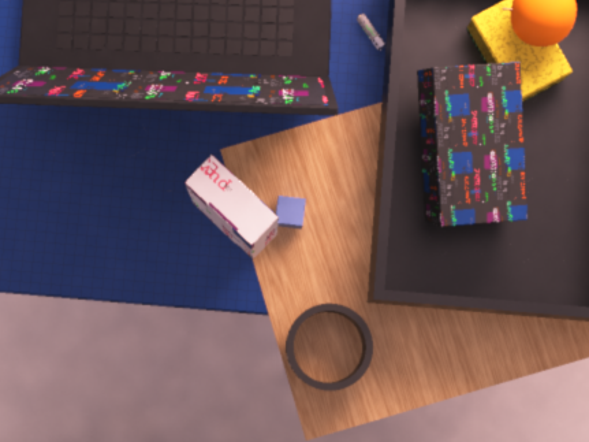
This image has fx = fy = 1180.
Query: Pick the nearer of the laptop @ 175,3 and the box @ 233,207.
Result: the box
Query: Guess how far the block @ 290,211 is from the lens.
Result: approx. 4 feet
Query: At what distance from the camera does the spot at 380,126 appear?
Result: approx. 4 feet
